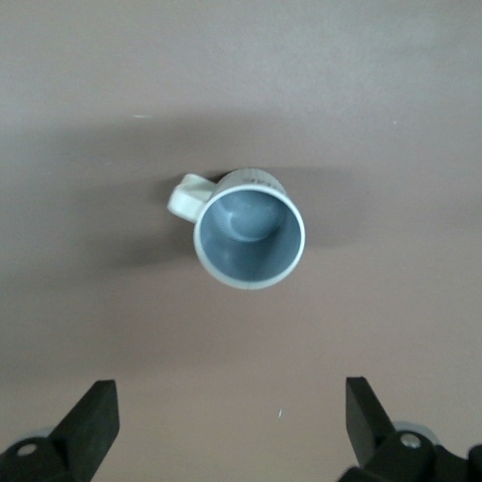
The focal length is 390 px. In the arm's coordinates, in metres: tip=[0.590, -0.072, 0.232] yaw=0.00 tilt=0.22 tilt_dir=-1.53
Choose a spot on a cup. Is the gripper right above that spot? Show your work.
Cup: pixel (248, 223)
Spot straight below the gripper: (242, 224)
Offset right in the picture ≈ 0.006 m
Offset up in the picture ≈ 0.001 m
Picture right, in the arm's axes = (cos(yaw), sin(yaw)) = (cos(0.00), sin(0.00)) = (1.000, 0.000)
Picture up, in the arm's axes = (-sin(yaw), cos(yaw)) = (0.000, 1.000)
Move = offset right · picture right + offset up · picture up = 0.006 · (1.000, 0.000) + 0.001 · (0.000, 1.000) = (0.006, 0.001) m
Goal = tip + move = (0.590, -0.072) + (0.006, 0.001) = (0.596, -0.071) m
Distance to move = √(0.006² + 0.001²) = 0.006 m
Lined up (within 0.02 m)? 0.006 < 0.02, so yes
